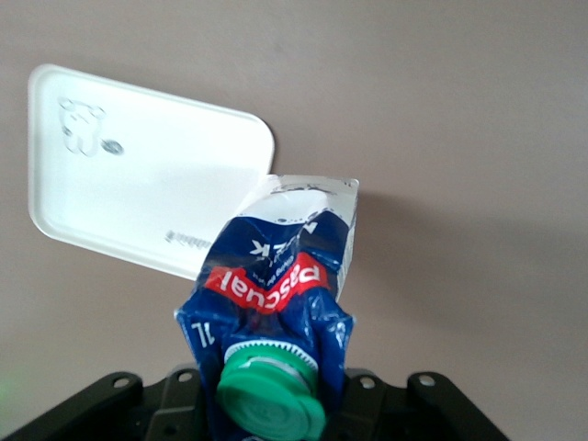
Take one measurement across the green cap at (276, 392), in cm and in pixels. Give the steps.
Actual size ≈ 3.1 cm
Opposite edges: (216, 392), (316, 392)
Apparent size = 316 - 216 = 100 px
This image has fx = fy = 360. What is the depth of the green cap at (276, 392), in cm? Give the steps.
Depth = focal length · actual size / apparent size = 360 · 3.1 / 100 = 11.2 cm
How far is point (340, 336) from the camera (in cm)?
11.0
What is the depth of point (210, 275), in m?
0.129
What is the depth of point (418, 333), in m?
0.449
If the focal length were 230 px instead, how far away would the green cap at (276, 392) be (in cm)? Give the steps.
Depth = focal length · actual size / apparent size = 230 · 3.1 / 100 = 7.1 cm
